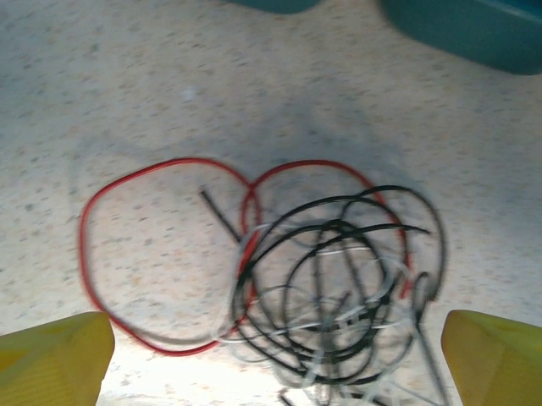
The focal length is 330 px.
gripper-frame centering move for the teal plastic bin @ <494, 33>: Right: 4.7 in, then up: 3.1 in
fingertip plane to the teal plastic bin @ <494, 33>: 5.3 in
